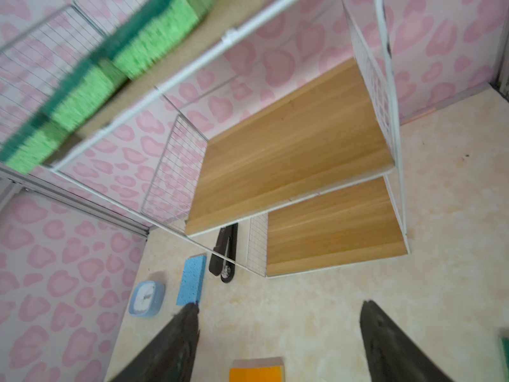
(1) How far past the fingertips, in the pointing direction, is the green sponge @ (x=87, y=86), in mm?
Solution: Around 89 mm to go.
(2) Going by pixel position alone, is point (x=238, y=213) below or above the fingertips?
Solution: Point (x=238, y=213) appears above the fingertips in the picture.
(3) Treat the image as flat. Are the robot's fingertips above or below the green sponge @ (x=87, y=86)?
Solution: The robot's fingertips appear below the green sponge @ (x=87, y=86) in the image.
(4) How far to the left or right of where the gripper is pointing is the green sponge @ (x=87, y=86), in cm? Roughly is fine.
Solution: I'd say 12 cm to the left.
